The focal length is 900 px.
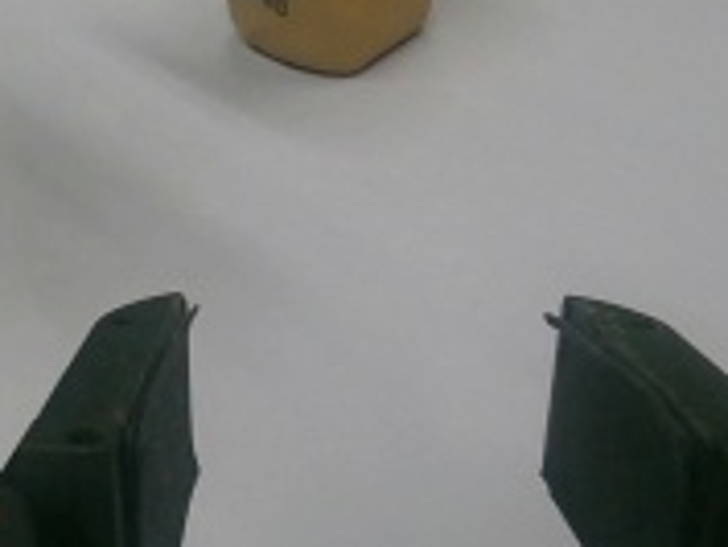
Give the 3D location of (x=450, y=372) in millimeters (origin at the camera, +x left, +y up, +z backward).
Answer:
(-22, -27, -240)

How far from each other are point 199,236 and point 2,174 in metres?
0.093

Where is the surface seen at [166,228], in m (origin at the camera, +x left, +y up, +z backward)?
(0.066, 0.015, -0.295)

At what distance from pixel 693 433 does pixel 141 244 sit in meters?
0.238

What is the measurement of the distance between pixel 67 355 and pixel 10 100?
6.22 inches

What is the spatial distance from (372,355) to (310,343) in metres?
0.018

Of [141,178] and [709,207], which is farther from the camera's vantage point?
[141,178]

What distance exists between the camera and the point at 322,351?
249mm

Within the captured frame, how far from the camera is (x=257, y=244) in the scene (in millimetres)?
284

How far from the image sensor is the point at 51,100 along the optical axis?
0.362 metres

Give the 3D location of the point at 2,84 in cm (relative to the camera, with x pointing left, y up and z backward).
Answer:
(15.5, 8.1, -37.6)

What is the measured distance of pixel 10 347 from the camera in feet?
0.857

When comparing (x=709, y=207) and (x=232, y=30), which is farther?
(x=232, y=30)

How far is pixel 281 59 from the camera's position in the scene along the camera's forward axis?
0.359m

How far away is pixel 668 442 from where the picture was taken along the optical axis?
7.9cm

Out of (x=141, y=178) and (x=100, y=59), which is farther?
(x=100, y=59)

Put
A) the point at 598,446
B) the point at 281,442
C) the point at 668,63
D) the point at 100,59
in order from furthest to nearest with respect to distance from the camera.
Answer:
the point at 100,59
the point at 668,63
the point at 281,442
the point at 598,446

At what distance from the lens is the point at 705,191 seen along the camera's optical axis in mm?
283

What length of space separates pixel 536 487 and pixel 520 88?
17.1cm

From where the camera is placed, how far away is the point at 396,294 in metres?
0.263

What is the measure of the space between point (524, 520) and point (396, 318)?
7.2 cm

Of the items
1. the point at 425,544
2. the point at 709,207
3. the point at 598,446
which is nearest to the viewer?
the point at 598,446

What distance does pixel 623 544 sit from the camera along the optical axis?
87 millimetres
